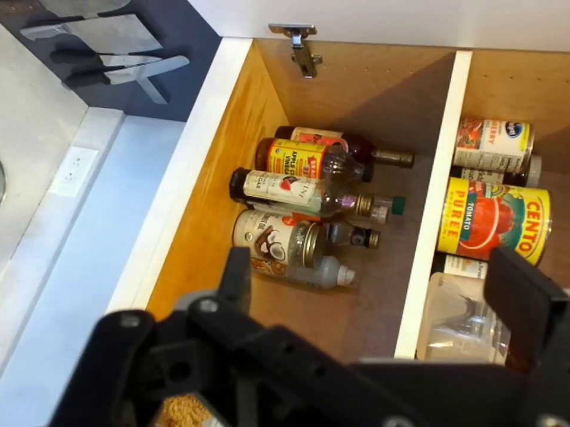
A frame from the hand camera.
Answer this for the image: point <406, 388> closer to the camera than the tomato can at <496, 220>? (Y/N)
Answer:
Y
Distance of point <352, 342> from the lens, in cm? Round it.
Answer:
around 71 centimetres
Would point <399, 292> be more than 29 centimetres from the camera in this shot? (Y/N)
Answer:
Y
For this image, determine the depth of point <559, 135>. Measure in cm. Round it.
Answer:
around 64 centimetres
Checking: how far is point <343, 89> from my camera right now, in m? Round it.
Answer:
around 0.69 metres
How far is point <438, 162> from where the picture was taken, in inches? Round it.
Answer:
around 19 inches
